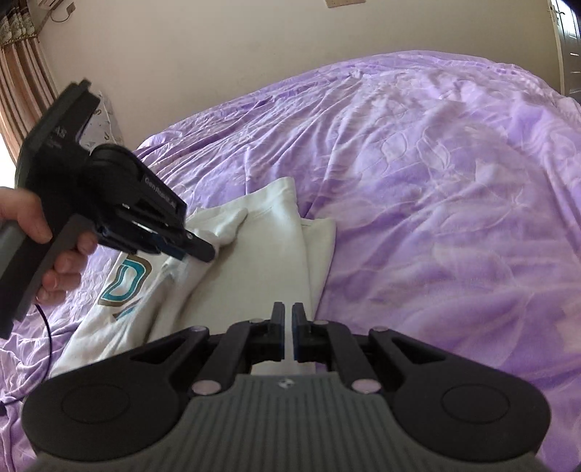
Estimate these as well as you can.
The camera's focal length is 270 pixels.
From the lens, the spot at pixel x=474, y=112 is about 0.315 metres away.
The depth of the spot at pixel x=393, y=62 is 0.693 metres.
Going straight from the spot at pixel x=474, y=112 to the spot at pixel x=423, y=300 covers 0.350 metres.
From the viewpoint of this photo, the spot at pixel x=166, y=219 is 0.186 metres away.
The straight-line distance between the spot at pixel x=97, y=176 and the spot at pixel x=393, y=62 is 0.911 metres.
